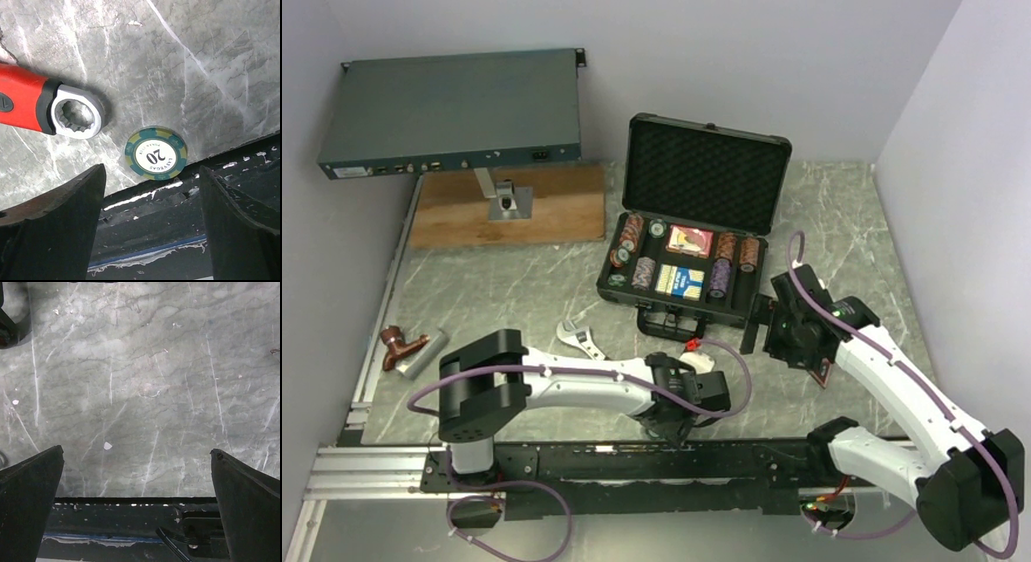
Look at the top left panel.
> For the loose green poker chip near (156, 153), what's the left/right correction for the gripper, in inches? Answer in a sentence.
Measured left/right from the fingertips, the loose green poker chip near (156, 153) sits 0.1 in to the right.
> The loose green poker chip near (156, 153): how far in front of the fingers, along the direction the hand points, in inches? Answer in a sentence.
The approach depth from the fingertips to the loose green poker chip near (156, 153) is about 0.6 in.
